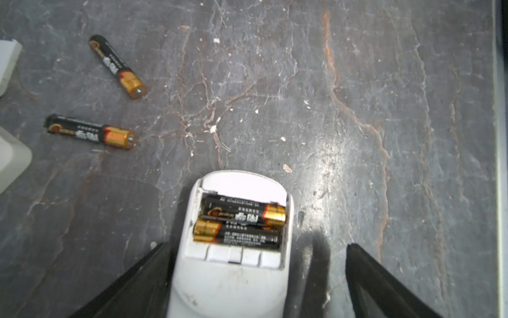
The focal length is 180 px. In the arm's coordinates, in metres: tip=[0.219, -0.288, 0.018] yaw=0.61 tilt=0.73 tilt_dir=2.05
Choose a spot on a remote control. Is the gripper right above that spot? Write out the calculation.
Remote control: pixel (231, 275)
Where the gripper would land: (255, 256)
Offset right in the image ≈ -0.013 m
Offset up in the image ≈ -0.005 m
Image right, in the arm's axes = (cos(yaw), sin(yaw)) = (cos(0.61), sin(0.61)) = (0.820, 0.573)
Image up, in the arm's axes = (-sin(yaw), cos(yaw)) = (-0.573, 0.820)
Move = offset right × image right + offset up × image up = -0.013 × (0.820, 0.573) + (-0.005) × (-0.573, 0.820) = (-0.008, -0.012) m
Goal = tip + move = (0.219, -0.288) + (-0.008, -0.012) = (0.211, -0.300) m
Distance to move = √((-0.008)² + (-0.012)²) = 0.014 m
Lined up (within 0.02 m)? 0.014 < 0.02, so yes
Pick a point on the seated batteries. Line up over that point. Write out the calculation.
Seated batteries: pixel (241, 215)
Where the gripper would land: (255, 256)
Offset right in the image ≈ -0.008 m
Offset up in the image ≈ 0.019 m
Image right, in the arm's axes = (cos(yaw), sin(yaw)) = (cos(0.61), sin(0.61)) = (0.820, 0.573)
Image up, in the arm's axes = (-sin(yaw), cos(yaw)) = (-0.573, 0.820)
Move = offset right × image right + offset up × image up = -0.008 × (0.820, 0.573) + 0.019 × (-0.573, 0.820) = (-0.017, 0.011) m
Goal = tip + move = (0.219, -0.288) + (-0.017, 0.011) = (0.202, -0.277) m
Distance to move = √((-0.017)² + 0.011²) = 0.02025 m
Lined up before the move (within 0.02 m)? 0.02025 ≥ 0.02, so no
